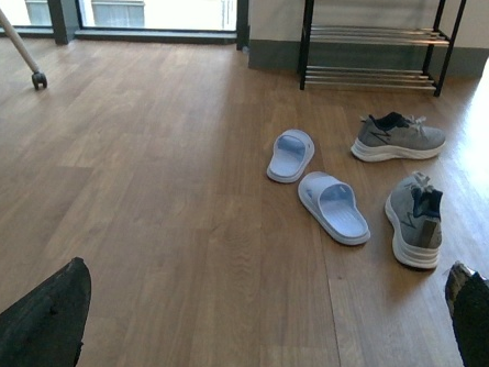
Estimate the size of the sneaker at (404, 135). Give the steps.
Physical size ≈ 22.8 cm
Edge pixels: (358, 138), (443, 133)
Size in the image = sqrt((443 - 358)^2 + (138 - 133)^2) = 85 px
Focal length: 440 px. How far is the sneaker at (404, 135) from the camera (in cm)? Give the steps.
Distance = focal length * physical size / size in the image = 440 * 22.8 / 85 = 118.0 cm
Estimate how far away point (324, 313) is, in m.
0.730
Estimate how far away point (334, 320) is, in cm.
71.9
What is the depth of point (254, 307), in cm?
74.3
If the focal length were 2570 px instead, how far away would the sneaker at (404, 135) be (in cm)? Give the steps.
Distance = focal length * physical size / size in the image = 2570 * 22.8 / 85 = 689.4 cm
